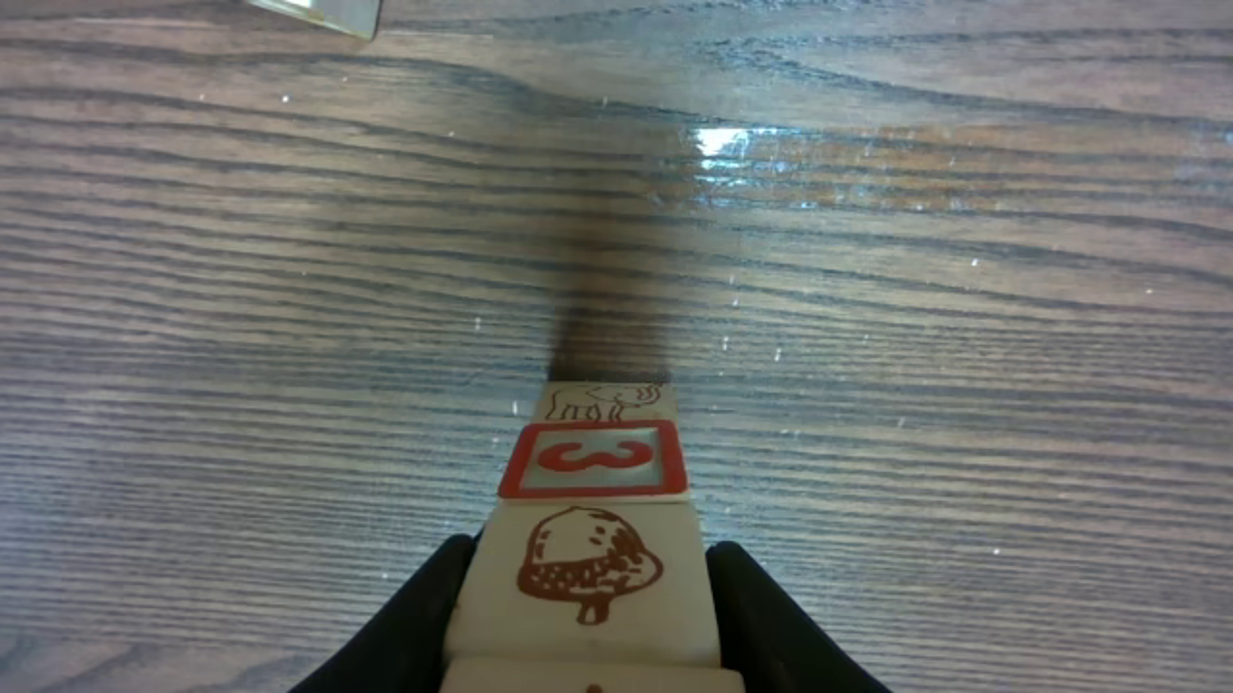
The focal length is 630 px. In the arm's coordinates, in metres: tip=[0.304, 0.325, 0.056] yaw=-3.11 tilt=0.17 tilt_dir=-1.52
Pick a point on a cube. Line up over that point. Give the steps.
Cube: pixel (588, 584)
Going straight down, the gripper lands at: (613, 420)
Gap right in the image ≈ -0.003 m
Gap up in the image ≈ 0.011 m (measured parallel to the ground, though from here the point appears below the landing spot)
Image right, in the arm's axes = (cos(yaw), sin(yaw)) = (cos(-3.11), sin(-3.11)) = (-1.000, -0.032)
Image up, in the arm's axes = (-sin(yaw), cos(yaw)) = (0.032, -1.000)
Move = gap right · image right + gap up · image up = -0.003 · (-1.000, -0.032) + 0.011 · (0.032, -1.000) = (0.003, -0.011) m
Goal = tip + move = (0.304, 0.325) + (0.003, -0.011) = (0.307, 0.314) m
Length of the move = √(0.003² + (-0.011)²) = 0.011 m
Lined up before moving (within 0.02 m)? 0.011 < 0.02, so yes
